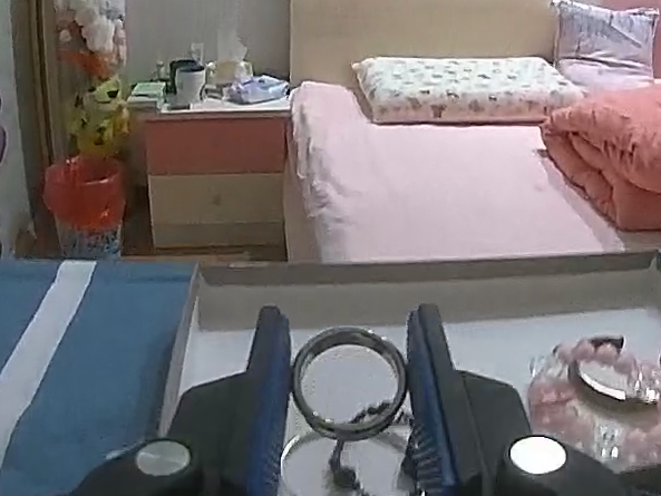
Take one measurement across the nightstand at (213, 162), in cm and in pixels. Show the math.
Physical size ≈ 47.4 cm
Edge pixels: (211, 98), (217, 246)
Size in the image = √((217 − 211)² + (246 − 98)²) = 148 px
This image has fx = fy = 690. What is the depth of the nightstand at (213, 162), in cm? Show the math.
Distance = focal length × physical size ÷ size in the image = 690 × 47.4 ÷ 148 = 221.0 cm
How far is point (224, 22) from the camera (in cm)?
228.2
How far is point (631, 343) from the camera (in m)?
0.40
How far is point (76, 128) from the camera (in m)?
2.12
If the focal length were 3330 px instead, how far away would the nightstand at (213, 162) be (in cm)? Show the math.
Distance = focal length × physical size ÷ size in the image = 3330 × 47.4 ÷ 148 = 1066.5 cm
